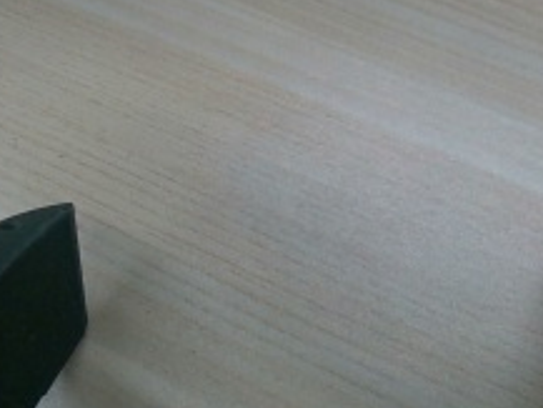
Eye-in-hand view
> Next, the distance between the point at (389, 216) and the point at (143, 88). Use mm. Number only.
51
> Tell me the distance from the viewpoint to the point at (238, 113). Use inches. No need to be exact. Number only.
4
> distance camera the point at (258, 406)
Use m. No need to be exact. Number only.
0.08
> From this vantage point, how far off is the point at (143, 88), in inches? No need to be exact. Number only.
4
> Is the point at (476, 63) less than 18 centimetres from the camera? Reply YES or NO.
YES
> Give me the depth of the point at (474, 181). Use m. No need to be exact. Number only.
0.09
